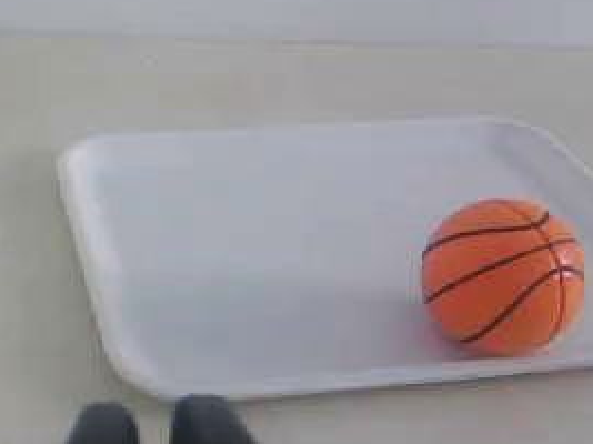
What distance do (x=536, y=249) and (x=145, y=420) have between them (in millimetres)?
157

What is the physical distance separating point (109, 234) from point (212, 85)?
0.171 metres

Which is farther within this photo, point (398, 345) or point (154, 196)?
point (154, 196)

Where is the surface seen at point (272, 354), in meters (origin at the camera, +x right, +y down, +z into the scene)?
(-0.010, 0.051, 0.426)

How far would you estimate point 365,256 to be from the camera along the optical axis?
49.2cm

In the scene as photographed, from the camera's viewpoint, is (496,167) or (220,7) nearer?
(496,167)

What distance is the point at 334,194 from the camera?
0.536m

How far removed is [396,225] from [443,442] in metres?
0.141

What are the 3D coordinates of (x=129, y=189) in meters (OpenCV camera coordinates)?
(-0.079, -0.015, 0.515)

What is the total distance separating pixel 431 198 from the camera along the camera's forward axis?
1.782ft

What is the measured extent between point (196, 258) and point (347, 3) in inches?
10.55

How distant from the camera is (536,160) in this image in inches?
22.95

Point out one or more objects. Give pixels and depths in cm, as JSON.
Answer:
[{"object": "orange ball", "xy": [503, 276], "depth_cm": 41.9}, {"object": "white tray", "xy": [269, 245], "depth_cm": 48.9}]

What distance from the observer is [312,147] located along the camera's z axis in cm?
57.1

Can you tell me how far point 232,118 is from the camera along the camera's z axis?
1.951 feet

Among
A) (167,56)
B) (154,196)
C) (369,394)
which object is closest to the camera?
(369,394)

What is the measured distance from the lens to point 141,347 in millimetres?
419

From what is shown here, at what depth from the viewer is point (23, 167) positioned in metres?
0.523
